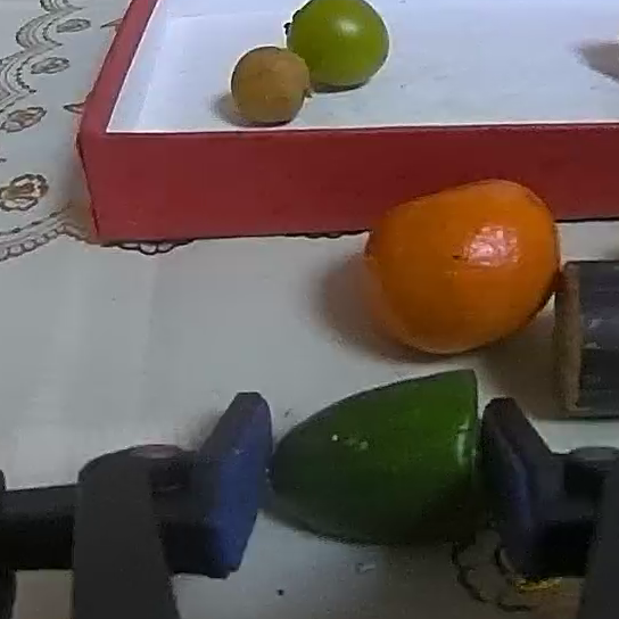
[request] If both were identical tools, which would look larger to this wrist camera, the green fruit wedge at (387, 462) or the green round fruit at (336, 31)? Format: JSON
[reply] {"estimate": "the green fruit wedge"}
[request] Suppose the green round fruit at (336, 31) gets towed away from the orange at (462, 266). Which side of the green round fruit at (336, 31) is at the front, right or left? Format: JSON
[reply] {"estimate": "left"}
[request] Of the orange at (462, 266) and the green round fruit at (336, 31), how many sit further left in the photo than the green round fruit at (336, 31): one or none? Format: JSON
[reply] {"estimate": "none"}
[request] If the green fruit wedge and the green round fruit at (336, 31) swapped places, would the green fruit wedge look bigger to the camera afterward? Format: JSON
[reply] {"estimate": "no"}
